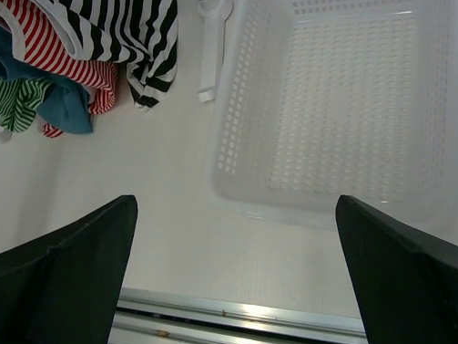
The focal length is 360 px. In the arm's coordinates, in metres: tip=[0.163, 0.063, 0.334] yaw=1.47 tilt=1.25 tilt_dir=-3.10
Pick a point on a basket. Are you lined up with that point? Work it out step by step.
Basket: pixel (340, 101)
Where the gripper would land if it went straight down: (349, 256)
Offset right in the picture ≈ 0.011 m, ignoring height (the point only appears left of the landing spot because of the viewpoint)
Offset up in the picture ≈ 0.201 m
Picture right, in the arm's axes = (cos(yaw), sin(yaw)) = (cos(1.47), sin(1.47)) = (0.101, 0.995)
Picture up, in the arm's axes = (-sin(yaw), cos(yaw)) = (-0.995, 0.101)
Move = offset right * picture right + offset up * picture up = 0.011 * (0.101, 0.995) + 0.201 * (-0.995, 0.101) = (-0.199, 0.031) m
Goal = tip + move = (0.163, 0.063) + (-0.199, 0.031) = (-0.036, 0.094) m
Length of the move = sqrt((-0.199)^2 + 0.031^2) = 0.201 m
Lined up (within 0.02 m)? 0.201 >= 0.02, so no
